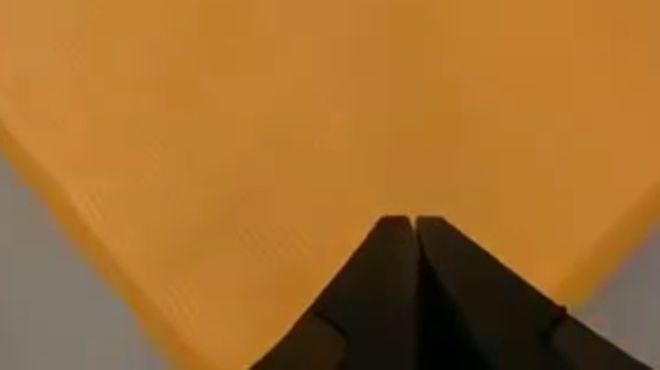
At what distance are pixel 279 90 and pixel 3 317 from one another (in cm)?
7.8

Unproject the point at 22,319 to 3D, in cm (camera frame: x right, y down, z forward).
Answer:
(-6.6, 2.9, 16.8)

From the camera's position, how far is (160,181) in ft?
0.539

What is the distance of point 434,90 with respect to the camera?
0.158 m

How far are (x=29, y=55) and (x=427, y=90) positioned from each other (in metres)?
0.090

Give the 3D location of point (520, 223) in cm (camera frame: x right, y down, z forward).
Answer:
(3.9, 0.8, 15.3)

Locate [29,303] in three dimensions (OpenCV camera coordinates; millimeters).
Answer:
(-65, 25, 169)

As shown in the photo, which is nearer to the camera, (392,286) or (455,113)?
(392,286)

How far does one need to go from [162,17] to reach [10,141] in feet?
0.144

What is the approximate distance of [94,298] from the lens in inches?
6.57

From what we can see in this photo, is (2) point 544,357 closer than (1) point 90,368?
Yes

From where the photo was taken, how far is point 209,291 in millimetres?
160

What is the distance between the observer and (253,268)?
160 millimetres

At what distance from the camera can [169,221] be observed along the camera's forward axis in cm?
16.3

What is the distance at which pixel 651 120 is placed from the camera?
0.496 feet

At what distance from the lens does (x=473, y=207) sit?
154 mm

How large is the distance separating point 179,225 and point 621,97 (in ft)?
0.315

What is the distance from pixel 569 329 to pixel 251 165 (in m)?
0.101

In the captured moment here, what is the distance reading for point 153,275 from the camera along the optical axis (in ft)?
0.533

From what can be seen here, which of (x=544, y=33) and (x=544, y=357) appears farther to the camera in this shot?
(x=544, y=33)

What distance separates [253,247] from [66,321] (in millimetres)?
45
